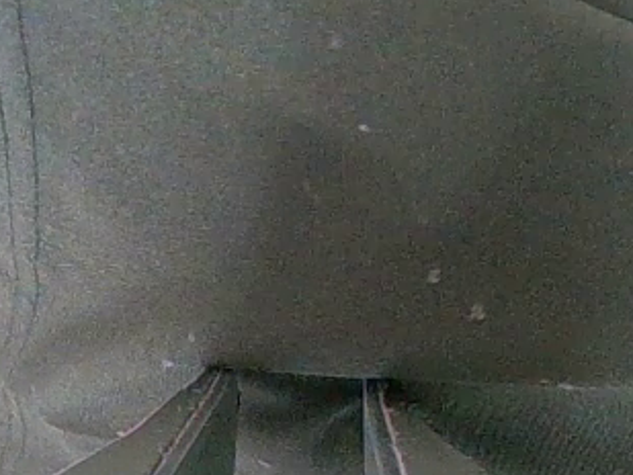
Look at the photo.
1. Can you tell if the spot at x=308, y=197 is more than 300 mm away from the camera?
no
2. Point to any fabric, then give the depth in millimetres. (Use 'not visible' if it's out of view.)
x=466, y=168, 134 mm
